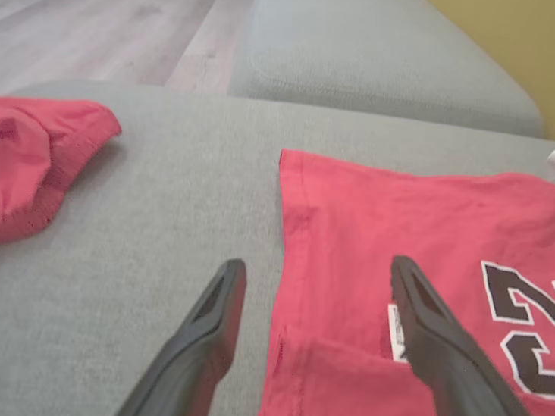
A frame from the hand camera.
> For this image, is the camera closer to point x=534, y=326 or not, when compared with point x=110, y=62?
Yes
> Point x=14, y=70 to point x=110, y=62, how far, in metres?
Approx. 0.285 meters
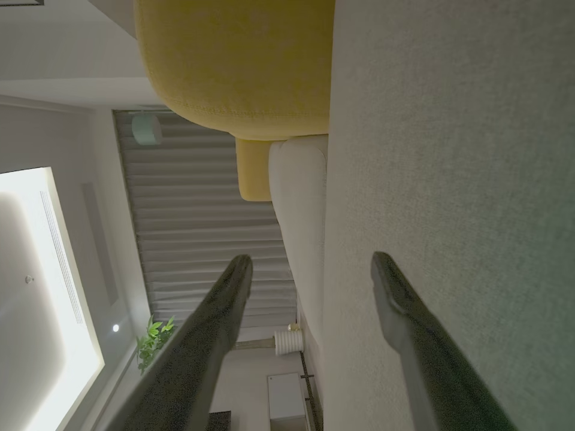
> For this image, is the camera closer to point x=422, y=212 or not, when compared with point x=63, y=406?
Yes
> Point x=63, y=406 to point x=341, y=99, how far, in metres?
Approx. 3.988 meters
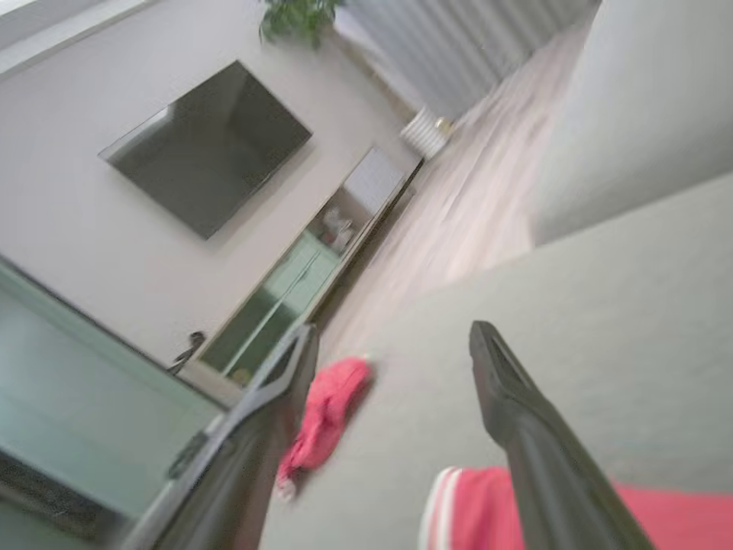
> Point x=405, y=30 to point x=122, y=124, how far, in metres?
Approx. 2.671 meters
